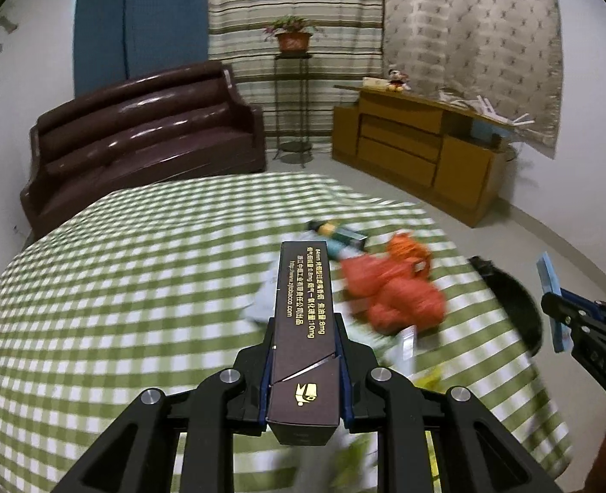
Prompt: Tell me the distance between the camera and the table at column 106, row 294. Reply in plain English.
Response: Roughly 0.23 meters.

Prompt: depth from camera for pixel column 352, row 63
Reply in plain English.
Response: The depth is 1.76 meters.

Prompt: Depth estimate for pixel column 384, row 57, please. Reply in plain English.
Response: I'd say 1.70 meters.

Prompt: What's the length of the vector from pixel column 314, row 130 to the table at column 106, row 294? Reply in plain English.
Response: The distance is about 2.11 meters.

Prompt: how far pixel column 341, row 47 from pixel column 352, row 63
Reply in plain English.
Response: Just about 0.17 meters.

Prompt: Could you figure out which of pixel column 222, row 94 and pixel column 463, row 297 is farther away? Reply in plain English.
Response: My answer is pixel column 222, row 94.

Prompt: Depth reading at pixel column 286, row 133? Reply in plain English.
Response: Pixel column 286, row 133 sits about 2.02 meters away.

